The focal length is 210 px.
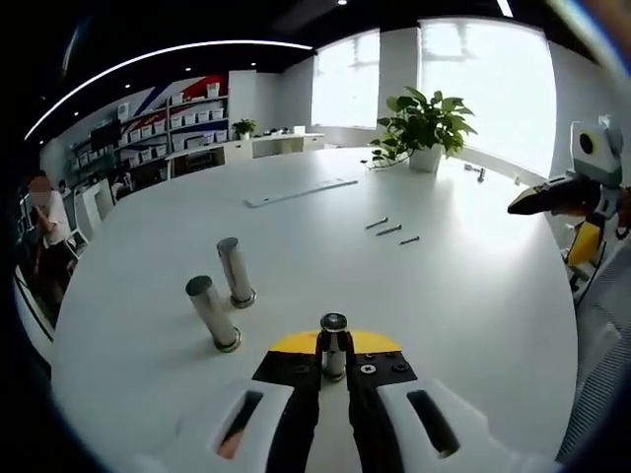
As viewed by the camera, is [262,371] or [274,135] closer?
[262,371]

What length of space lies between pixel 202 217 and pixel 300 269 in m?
0.249

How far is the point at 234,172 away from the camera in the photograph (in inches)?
25.52

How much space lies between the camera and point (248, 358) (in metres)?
0.134

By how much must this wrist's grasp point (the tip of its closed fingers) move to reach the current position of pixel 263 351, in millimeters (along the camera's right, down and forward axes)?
(-55, 29, 26)

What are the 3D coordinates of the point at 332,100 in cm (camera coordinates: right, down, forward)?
(6.9, -258.9, 323.2)

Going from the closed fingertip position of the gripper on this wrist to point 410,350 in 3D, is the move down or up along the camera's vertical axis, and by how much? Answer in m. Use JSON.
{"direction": "down", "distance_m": 0.032}

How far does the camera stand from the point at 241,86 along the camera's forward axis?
12.479ft

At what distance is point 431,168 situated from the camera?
740mm

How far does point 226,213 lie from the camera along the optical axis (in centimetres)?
36.0

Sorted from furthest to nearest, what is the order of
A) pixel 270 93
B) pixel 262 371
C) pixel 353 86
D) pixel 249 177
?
pixel 270 93 → pixel 353 86 → pixel 249 177 → pixel 262 371

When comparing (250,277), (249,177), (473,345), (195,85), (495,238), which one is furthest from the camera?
(195,85)

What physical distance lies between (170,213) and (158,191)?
305 mm

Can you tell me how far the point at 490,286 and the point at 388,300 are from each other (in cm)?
14.6

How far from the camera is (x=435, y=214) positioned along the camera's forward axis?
384 millimetres

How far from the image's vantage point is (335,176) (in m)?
0.581

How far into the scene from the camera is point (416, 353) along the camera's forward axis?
0.141 m

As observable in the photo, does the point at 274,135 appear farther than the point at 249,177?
Yes

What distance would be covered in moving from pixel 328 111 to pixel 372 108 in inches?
42.42

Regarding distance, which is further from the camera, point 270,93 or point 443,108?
point 270,93

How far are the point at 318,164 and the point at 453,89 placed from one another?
226.0 centimetres

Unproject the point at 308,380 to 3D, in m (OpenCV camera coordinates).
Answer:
(-0.008, 0.051, 0.063)

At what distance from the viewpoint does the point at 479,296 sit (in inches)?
7.48

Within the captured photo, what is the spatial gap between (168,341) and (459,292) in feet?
0.996

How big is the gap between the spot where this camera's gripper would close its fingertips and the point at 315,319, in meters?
0.060

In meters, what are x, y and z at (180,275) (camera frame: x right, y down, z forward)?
(-0.182, 0.043, 0.206)

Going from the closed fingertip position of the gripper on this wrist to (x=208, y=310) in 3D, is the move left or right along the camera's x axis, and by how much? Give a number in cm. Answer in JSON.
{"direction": "left", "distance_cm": 8.2}
